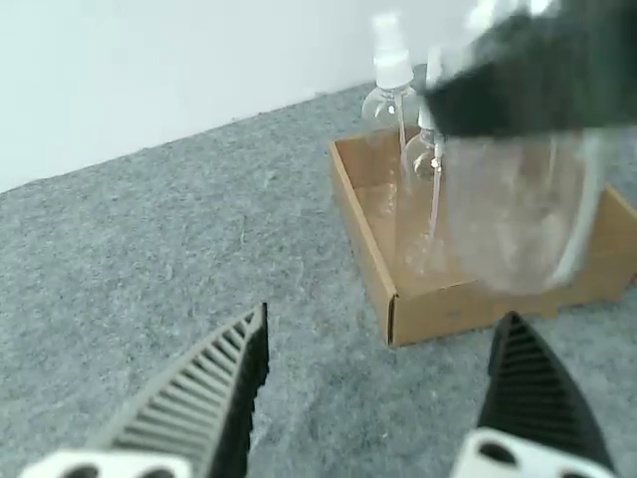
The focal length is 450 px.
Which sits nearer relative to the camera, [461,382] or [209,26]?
[461,382]

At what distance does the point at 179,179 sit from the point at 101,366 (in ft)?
0.62

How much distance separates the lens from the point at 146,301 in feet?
1.03

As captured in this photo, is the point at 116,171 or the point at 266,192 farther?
the point at 116,171

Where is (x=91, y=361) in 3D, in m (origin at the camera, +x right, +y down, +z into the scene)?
(-0.143, 0.076, 0.285)

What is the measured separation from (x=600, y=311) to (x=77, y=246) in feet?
1.24

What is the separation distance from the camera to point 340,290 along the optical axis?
0.990 feet

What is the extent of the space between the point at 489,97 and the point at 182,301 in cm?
26.5

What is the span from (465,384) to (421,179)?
11.6 cm

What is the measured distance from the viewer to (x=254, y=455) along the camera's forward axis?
0.23 metres

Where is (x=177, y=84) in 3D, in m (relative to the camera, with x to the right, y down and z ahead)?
(-0.135, -0.152, 0.435)

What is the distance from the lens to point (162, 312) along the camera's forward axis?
306 mm

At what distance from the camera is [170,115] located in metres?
0.45

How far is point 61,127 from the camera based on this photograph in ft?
1.38

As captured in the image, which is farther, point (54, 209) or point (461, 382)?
point (54, 209)

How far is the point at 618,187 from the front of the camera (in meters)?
0.34

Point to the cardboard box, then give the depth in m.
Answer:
(448, 312), 0.251 m

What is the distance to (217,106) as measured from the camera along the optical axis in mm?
462
